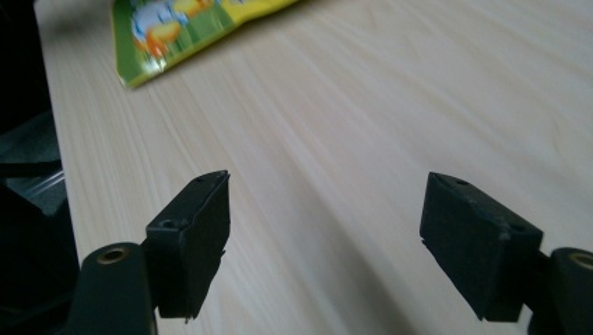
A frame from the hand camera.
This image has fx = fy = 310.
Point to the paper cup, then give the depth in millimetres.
There isn't a paper cup in this view.

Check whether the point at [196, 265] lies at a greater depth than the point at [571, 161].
nope

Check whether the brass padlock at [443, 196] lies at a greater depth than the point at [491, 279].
I can't spot any brass padlock.

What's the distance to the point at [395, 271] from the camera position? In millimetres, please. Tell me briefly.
Estimated at 135 millimeters.

